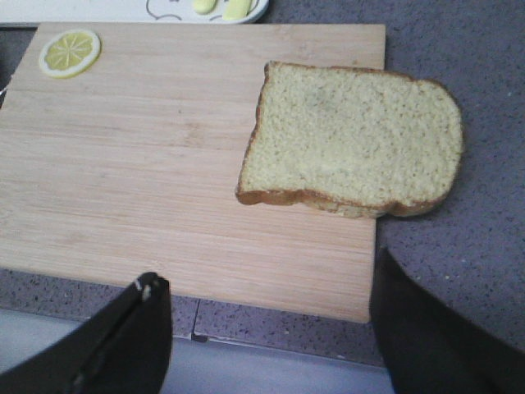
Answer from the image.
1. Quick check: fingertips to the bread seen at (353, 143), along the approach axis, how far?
16.9 centimetres
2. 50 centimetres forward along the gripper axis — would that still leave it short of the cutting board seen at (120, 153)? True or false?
False
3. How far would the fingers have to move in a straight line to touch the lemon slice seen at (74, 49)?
34.4 centimetres
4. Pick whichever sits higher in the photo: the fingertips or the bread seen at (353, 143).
The bread seen at (353, 143)
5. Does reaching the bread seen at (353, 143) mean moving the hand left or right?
Right
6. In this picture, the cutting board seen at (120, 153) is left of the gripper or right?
Left
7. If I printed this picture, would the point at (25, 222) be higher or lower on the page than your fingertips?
Higher
